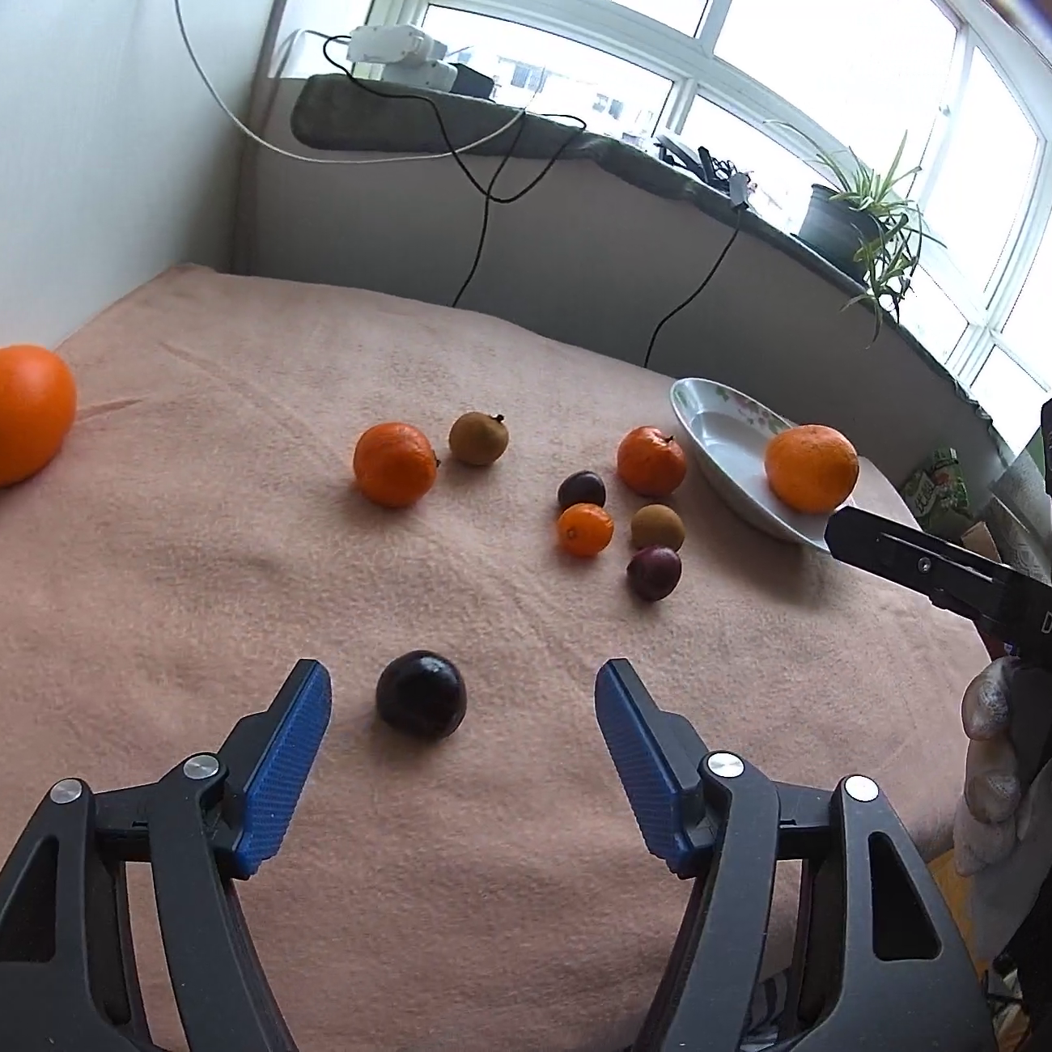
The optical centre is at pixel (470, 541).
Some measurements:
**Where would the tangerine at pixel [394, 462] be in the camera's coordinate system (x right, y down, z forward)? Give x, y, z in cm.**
-2.8, -3.1, 20.1

